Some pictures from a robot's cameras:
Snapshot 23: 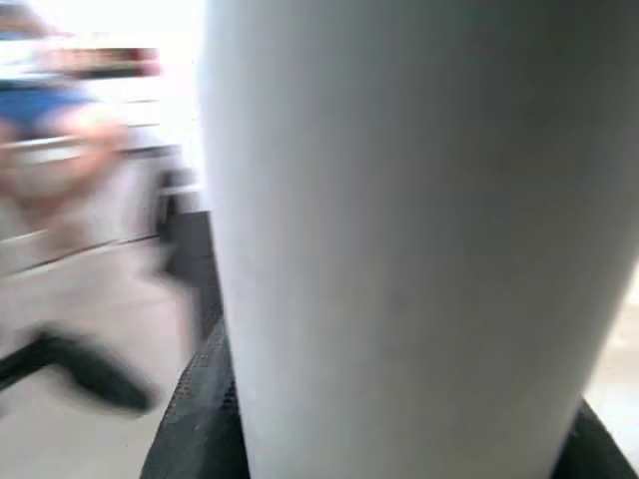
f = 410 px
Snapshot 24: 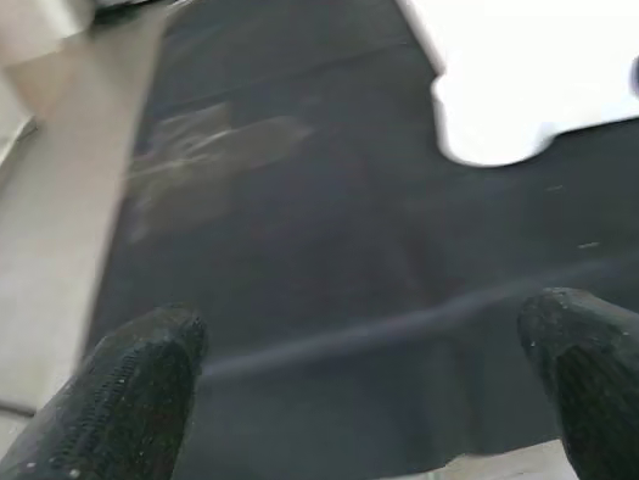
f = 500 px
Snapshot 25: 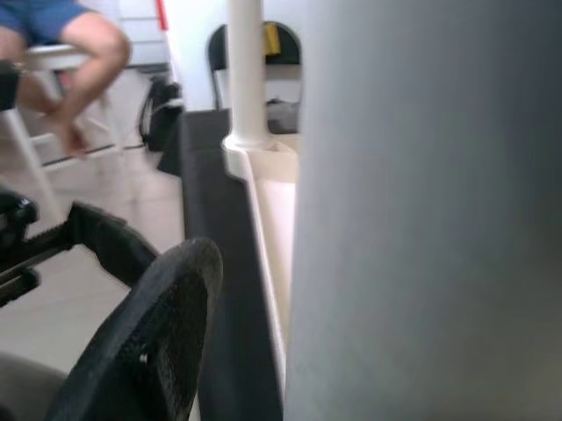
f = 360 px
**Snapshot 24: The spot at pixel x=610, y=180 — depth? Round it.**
25 centimetres

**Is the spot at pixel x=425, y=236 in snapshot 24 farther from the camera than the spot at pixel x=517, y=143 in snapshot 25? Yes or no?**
yes

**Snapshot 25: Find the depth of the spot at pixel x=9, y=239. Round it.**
17 centimetres

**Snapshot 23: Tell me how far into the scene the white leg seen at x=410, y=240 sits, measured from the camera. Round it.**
5 centimetres

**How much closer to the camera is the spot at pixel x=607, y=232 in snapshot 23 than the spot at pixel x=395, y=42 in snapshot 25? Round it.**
3 centimetres

